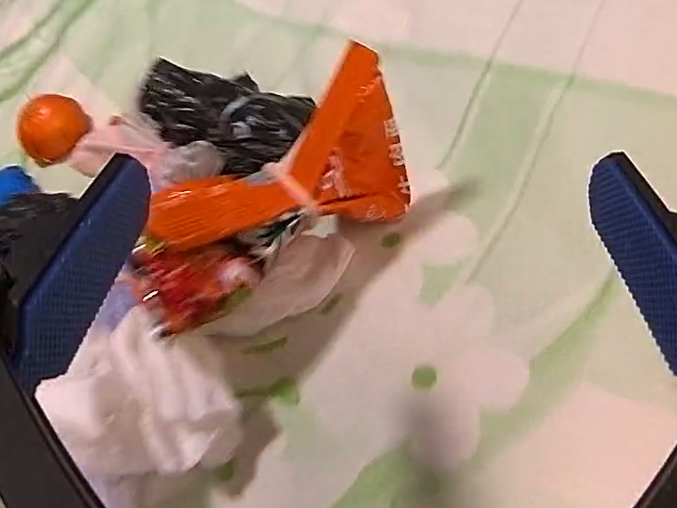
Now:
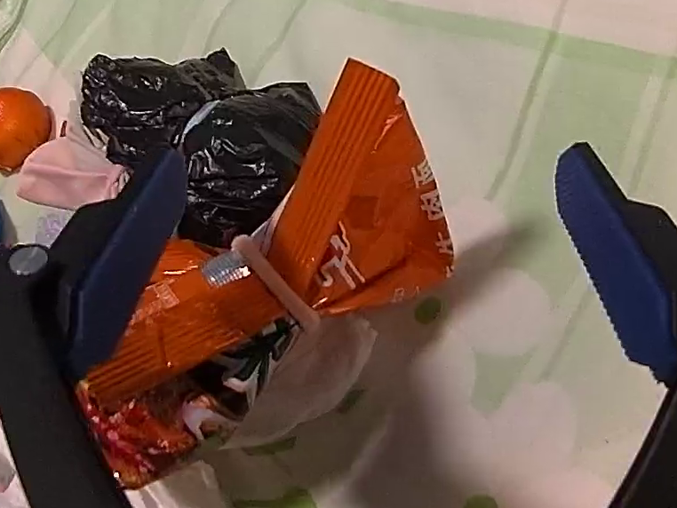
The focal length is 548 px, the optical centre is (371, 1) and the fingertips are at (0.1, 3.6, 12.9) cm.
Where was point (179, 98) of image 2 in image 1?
[221, 91]
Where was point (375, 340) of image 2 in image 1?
[352, 255]
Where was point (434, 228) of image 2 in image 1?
[397, 172]
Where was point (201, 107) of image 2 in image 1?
[237, 98]
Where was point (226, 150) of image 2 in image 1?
[259, 122]
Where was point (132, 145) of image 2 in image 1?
[185, 122]
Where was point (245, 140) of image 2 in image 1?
[272, 117]
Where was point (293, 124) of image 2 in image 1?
[303, 112]
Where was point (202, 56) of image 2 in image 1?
[230, 77]
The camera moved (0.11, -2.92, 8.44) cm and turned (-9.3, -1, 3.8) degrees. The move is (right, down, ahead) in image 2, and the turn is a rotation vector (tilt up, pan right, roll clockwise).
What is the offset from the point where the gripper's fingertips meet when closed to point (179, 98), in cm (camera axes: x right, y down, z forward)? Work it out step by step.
In image 1: (221, 91)
Lens distortion: small
Without the rotation = (221, 91) rotated by (9.3, 1, -3.8) degrees = (237, 10)
Disparity in y = 10 − 98 = -88 px
Pixels from centre = 10 − 1 = 9 px
Depth = (focal length × move down − pixels from centre × move ahead) / disparity = (548 × (-2.92) − 9 × 8.44) / (-88) = (-1600.16 − 75.96) / (-88) = -1676.12 / (-88) = 19.0 cm
Right of the camera ≈ -7.1 cm
Down from the camera ≈ 3.6 cm
From the fingertips = (right, down, depth) − fingertips = (-7.1, 3.6, 19.0) − (0.1, 3.6, 12.9) = (-7.2, 0.0, 6.1) cm
Between the fingers? no
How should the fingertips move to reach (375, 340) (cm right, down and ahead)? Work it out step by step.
In image 1: (352, 255)
Lens distortion: too large to triangulate
Depth by eye ≈ 13.6 cm
Right of the camera ≈ 0.1 cm
Down from the camera ≈ 9.8 cm
From the fingertips = (right, down, depth) − fingertips = (0.1, 9.8, 13.6) − (0.1, 3.6, 12.9) = (0.0, 6.2, 0.7) cm
Between the fingers? no
